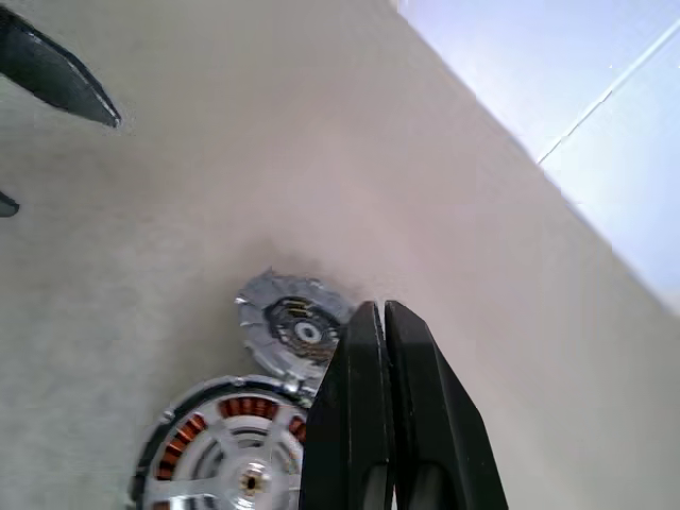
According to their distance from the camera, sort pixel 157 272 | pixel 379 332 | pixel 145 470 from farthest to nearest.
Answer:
pixel 157 272, pixel 145 470, pixel 379 332

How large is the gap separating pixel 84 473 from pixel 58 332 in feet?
0.207

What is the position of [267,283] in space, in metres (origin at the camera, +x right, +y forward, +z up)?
(-0.040, 0.246, -0.017)

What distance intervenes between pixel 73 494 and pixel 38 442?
0.085ft

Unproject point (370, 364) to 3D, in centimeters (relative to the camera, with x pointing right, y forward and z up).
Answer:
(0.6, 7.4, -2.0)

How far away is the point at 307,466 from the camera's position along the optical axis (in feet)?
0.202

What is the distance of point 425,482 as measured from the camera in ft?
0.200

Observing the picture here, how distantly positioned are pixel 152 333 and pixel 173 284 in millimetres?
31

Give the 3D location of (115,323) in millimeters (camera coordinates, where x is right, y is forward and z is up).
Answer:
(-107, 201, -34)

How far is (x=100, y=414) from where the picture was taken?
0.178 m

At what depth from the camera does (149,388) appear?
190 mm

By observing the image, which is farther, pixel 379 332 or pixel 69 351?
pixel 69 351

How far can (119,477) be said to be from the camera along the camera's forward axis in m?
0.166

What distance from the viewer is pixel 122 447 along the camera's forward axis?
0.566 ft

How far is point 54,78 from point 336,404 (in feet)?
0.619

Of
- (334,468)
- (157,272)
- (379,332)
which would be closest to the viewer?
(334,468)

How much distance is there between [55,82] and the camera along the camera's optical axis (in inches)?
6.93

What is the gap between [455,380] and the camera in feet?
0.237

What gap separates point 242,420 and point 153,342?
0.202ft

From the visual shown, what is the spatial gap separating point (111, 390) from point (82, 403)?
0.46 inches

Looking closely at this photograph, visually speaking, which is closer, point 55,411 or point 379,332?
point 379,332

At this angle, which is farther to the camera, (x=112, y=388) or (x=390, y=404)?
(x=112, y=388)

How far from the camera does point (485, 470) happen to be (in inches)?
2.39
